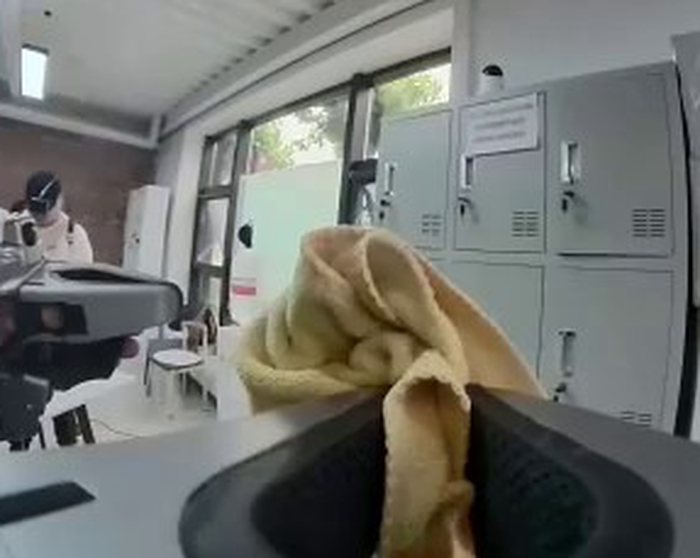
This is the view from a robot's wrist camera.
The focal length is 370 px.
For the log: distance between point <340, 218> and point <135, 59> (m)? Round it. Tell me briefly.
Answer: Around 2.6 meters.
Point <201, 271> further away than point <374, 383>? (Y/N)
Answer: Y
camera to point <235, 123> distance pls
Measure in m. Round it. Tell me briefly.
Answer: That's 3.7 meters.
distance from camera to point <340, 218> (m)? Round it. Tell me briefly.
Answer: Its depth is about 2.4 meters.
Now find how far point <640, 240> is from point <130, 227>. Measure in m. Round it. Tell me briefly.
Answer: I'd say 5.2 meters.
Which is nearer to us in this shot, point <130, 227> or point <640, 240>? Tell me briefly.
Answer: Point <640, 240>, I think.
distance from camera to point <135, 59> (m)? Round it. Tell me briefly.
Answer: It's about 3.0 meters away.
